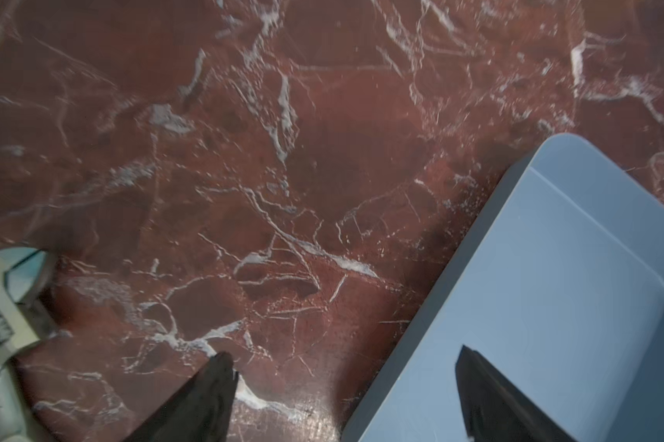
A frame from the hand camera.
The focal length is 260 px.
(1) Do we move right or left to line up with the grey-blue storage box at column 576, row 287?
Solution: right
(2) Distance the end effector must still advance to draw level with the grey-blue storage box at column 576, row 287? Report lengths in centimeters.
Solution: 9.5
